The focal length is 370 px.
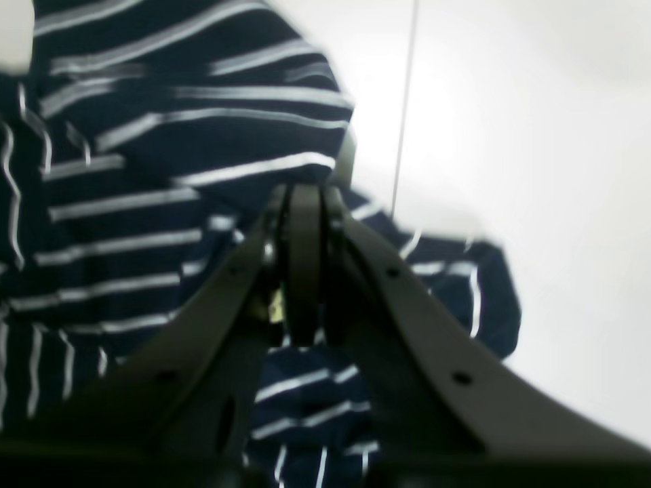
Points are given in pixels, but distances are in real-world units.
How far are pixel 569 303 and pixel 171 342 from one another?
0.22m

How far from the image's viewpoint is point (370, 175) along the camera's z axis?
21.2 cm

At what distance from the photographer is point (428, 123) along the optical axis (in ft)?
0.67

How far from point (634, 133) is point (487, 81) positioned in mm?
79

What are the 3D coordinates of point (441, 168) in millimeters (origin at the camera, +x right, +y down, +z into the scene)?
(64, -42, 207)

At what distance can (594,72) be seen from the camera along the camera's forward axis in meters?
0.19

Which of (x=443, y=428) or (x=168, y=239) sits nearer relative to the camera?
(x=443, y=428)

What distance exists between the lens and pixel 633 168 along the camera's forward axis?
198 mm

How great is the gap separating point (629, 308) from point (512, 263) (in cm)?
6.7

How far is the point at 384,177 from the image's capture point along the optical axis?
0.693 ft

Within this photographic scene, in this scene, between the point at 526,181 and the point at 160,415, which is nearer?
the point at 160,415

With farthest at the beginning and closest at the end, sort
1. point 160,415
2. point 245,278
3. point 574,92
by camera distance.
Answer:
point 574,92 → point 245,278 → point 160,415

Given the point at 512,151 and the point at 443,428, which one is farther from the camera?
the point at 512,151

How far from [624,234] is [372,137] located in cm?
14.4

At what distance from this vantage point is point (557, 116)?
0.20 metres

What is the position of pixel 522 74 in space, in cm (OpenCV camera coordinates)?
(10.2, -8.9, 19.7)

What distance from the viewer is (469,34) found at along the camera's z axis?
0.20 m

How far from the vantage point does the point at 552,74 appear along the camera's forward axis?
19.5cm

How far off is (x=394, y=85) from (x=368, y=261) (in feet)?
0.49

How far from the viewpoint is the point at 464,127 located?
20.3 centimetres

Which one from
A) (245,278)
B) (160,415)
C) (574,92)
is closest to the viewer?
(160,415)

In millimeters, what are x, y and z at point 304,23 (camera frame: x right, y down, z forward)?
(-12, -121, 204)
